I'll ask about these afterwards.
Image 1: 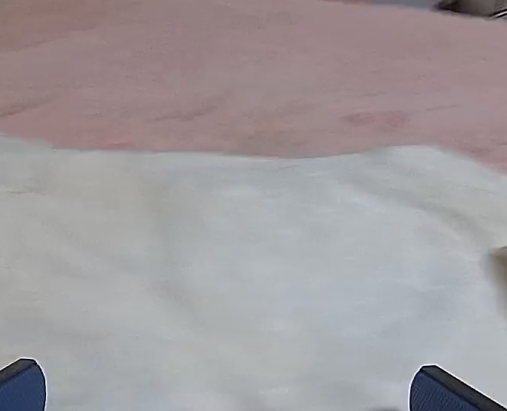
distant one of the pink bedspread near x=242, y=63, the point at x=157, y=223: pink bedspread near x=242, y=63
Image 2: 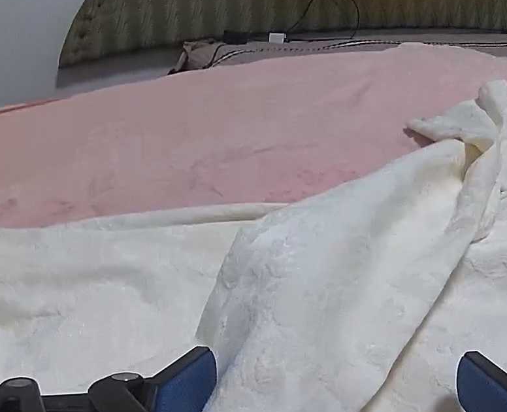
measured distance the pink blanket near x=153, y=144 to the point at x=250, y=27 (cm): 119.7
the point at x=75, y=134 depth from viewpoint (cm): 50.5
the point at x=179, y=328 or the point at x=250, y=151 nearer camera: point at x=179, y=328
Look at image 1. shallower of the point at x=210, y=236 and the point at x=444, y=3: point at x=210, y=236
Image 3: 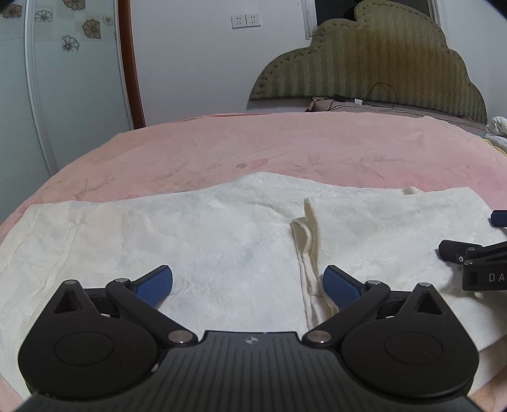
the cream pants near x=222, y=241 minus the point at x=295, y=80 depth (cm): -110.7
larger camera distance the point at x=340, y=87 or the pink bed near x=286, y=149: point at x=340, y=87
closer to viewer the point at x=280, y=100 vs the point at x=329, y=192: point at x=329, y=192
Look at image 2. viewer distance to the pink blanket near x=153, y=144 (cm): 44.4
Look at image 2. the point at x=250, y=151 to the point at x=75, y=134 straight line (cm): 21.8
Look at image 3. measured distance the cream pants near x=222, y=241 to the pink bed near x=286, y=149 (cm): 26.6
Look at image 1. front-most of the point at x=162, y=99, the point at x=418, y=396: point at x=418, y=396
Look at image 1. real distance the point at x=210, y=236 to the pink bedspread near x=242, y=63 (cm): 28.1
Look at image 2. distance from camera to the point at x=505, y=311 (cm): 19.5
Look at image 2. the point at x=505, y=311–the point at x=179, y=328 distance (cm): 14.3
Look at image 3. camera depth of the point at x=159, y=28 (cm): 109.7
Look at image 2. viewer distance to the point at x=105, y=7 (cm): 137.1
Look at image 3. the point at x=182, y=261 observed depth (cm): 16.5
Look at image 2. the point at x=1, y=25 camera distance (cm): 130.5
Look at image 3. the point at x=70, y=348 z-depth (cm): 4.3
